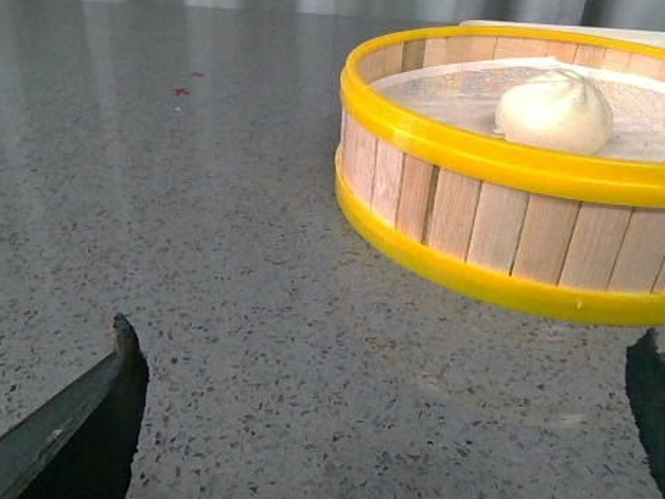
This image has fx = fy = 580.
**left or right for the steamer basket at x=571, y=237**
right

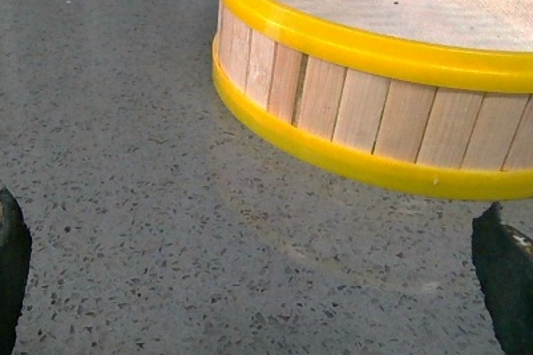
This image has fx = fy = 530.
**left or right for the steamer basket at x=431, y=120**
right

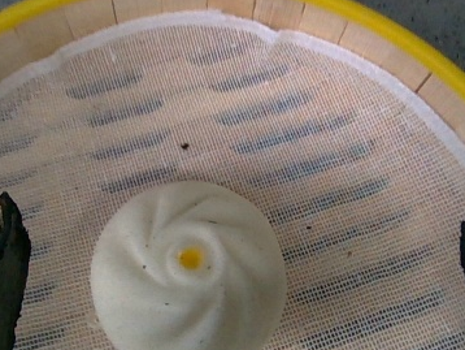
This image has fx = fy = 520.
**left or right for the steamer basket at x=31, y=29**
left

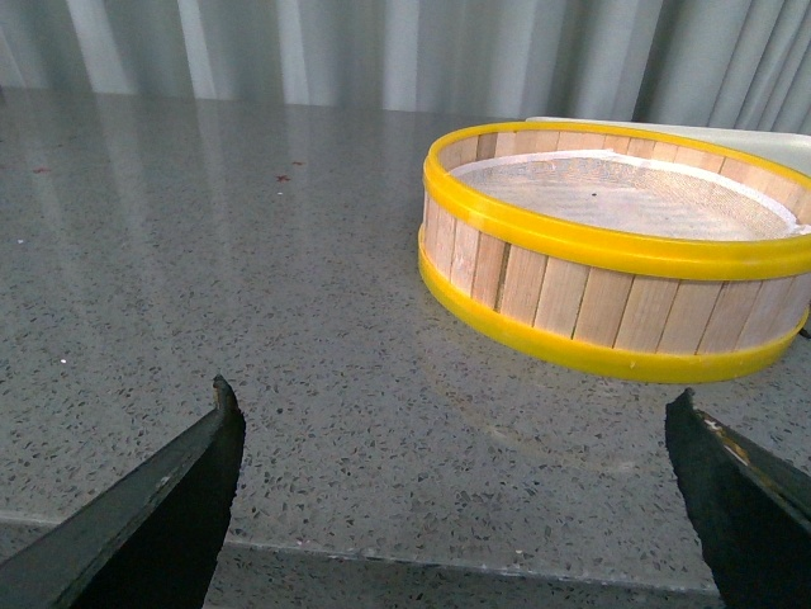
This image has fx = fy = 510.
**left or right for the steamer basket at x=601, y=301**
right

